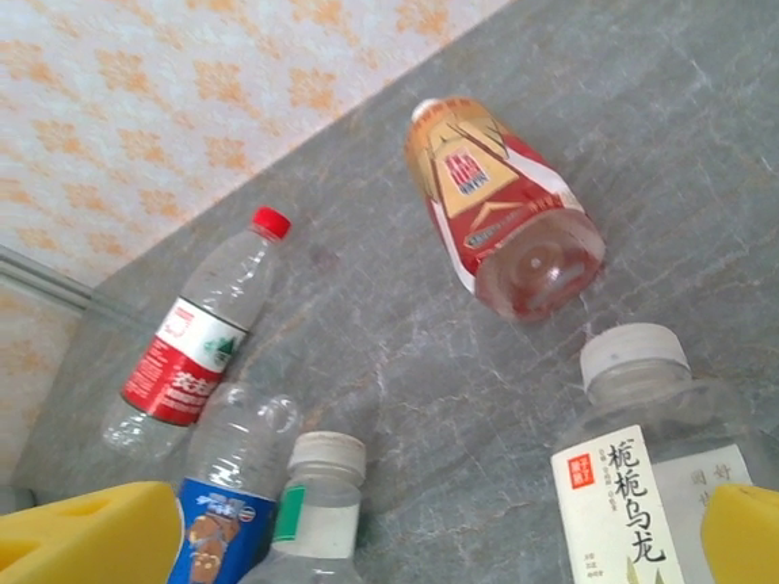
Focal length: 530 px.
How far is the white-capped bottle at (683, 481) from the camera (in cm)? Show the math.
Real size: about 7.8 cm
Opposite edges: (556, 481), (767, 481)
Size in the image = 767 - 556 = 211 px
Depth = focal length * real size / size in the image = 530 * 7.8 / 211 = 19.6 cm
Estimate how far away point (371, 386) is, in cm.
33.7
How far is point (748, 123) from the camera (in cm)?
26.3
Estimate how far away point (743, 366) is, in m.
0.21
